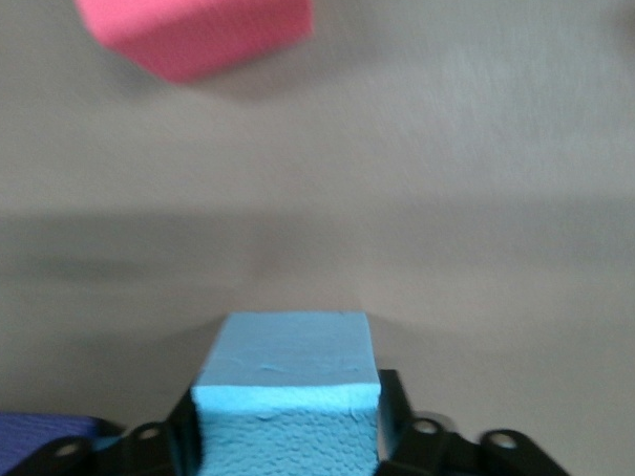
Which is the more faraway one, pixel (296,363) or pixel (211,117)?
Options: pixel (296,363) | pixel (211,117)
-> pixel (211,117)
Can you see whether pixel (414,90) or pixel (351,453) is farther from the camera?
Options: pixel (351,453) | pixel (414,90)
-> pixel (414,90)
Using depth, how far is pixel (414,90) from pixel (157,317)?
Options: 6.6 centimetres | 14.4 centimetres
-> 14.4 centimetres
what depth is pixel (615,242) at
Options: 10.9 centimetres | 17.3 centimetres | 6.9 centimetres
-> 17.3 centimetres
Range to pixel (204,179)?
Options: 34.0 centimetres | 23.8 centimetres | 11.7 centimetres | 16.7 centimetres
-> 16.7 centimetres
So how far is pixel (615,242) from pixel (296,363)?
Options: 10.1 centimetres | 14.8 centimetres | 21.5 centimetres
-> 14.8 centimetres
